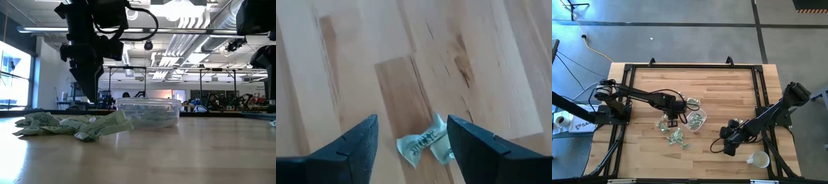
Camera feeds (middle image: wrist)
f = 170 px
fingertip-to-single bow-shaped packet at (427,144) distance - 5.6cm
